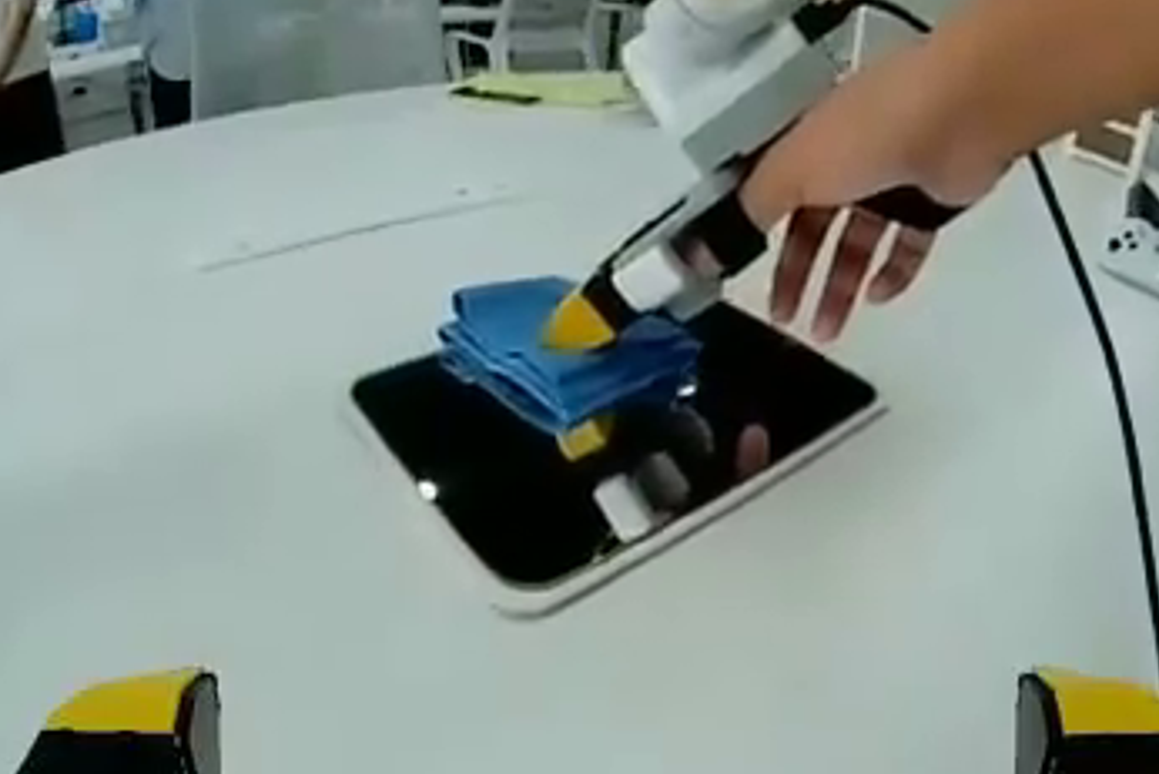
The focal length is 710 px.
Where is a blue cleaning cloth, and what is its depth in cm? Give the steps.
Pixel: (494, 353)
Opposite edges: (452, 316), (668, 399)
Span in the image = √((668 − 452)² + (399 − 316)²) = 231 px
Actual span ≈ 11.6 cm
Depth = focal length × actual span / span in the image = 710 × 11.6 / 231 = 35.7 cm
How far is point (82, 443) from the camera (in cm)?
28.1
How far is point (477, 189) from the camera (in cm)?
61.5
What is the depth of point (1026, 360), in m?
0.41
